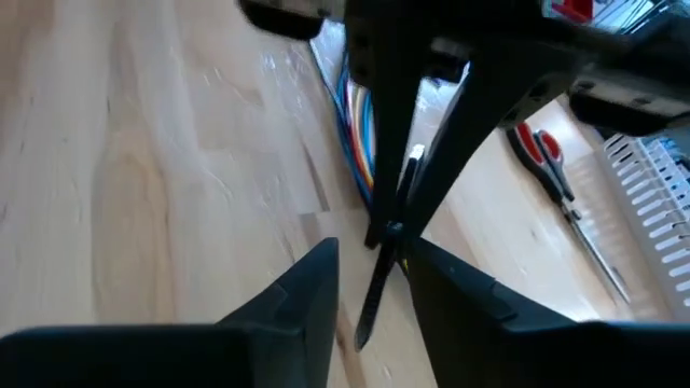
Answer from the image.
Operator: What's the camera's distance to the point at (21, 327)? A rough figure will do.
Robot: 4 inches.
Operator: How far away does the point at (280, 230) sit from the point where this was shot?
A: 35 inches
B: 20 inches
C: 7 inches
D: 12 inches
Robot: C
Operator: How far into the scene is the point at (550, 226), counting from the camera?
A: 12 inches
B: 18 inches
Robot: A
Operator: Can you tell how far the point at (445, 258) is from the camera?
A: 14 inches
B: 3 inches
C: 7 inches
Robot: B
